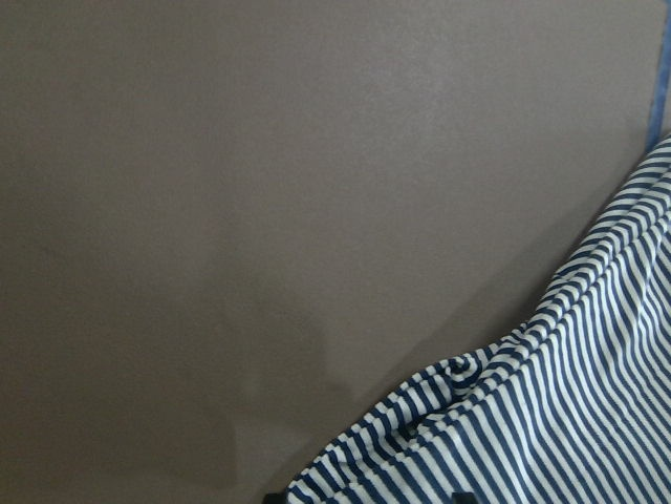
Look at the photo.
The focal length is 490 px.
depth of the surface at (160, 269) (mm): 165
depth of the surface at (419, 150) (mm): 203
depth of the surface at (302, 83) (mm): 187
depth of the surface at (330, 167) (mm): 189
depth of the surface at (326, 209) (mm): 187
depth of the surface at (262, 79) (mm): 182
